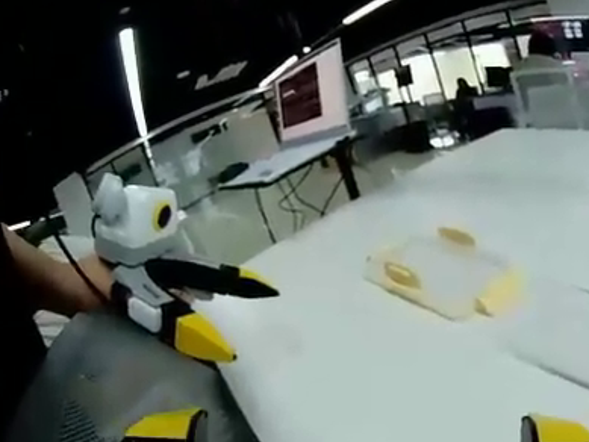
| pixel (394, 249) distance from viewpoint | 0.4 m. |
| range to pixel (362, 112) | 5.3 m. |
| pixel (230, 91) depth from viewpoint | 5.6 m. |
| distance from pixel (474, 192) to pixel (362, 112) | 5.2 m. |
| closest to lens, pixel (294, 168) or pixel (441, 53) | Pixel (294, 168). |
| nearest to cam (pixel (474, 192)|pixel (380, 127)) | Pixel (474, 192). |
